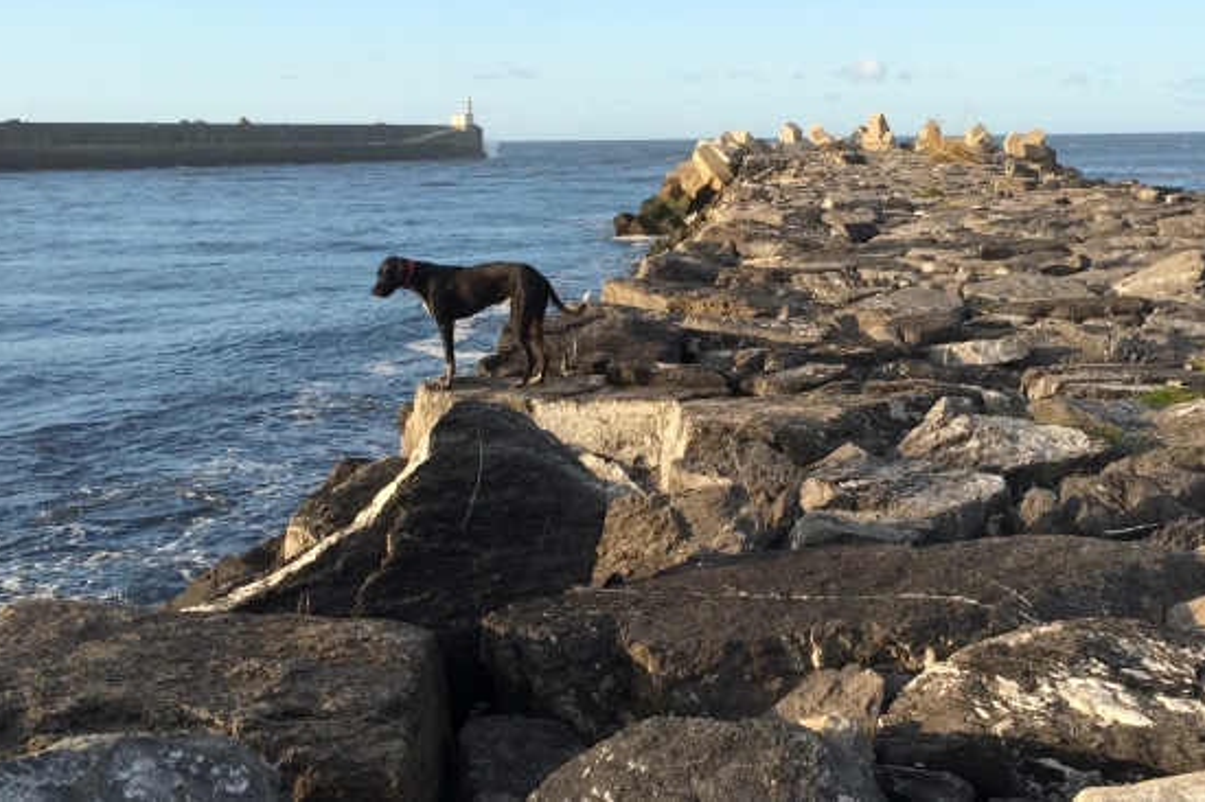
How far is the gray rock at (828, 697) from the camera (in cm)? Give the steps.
Edges: (773, 706), (877, 728)
Actual size ≈ 28.5 cm
Size in pixels = √((877 − 773)² + (728 − 706)²) = 106 px
Focal length ≈ 1400 px
Distance from the camera = focal length × actual size ÷ size in pixels = 1400 × 28.5 ÷ 106 = 376.4 cm
